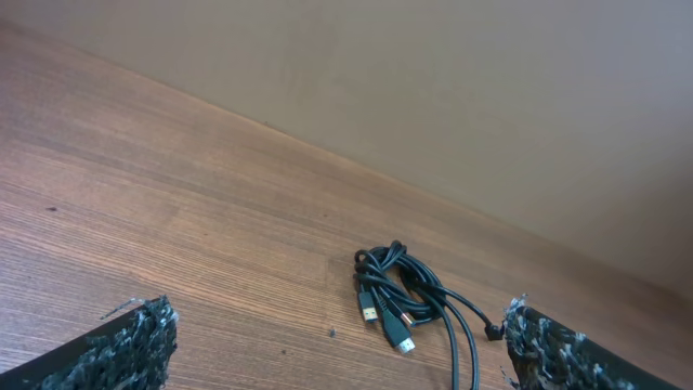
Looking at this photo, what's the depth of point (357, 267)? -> 374 millimeters.
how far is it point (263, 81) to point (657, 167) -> 742 millimeters.
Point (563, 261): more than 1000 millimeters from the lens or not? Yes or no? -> No.
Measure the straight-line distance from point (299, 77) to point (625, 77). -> 538 millimeters.
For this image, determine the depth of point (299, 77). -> 568 millimeters.
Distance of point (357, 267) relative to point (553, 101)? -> 469 millimeters.
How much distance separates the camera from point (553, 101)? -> 593 millimeters.
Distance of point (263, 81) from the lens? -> 569 millimeters.
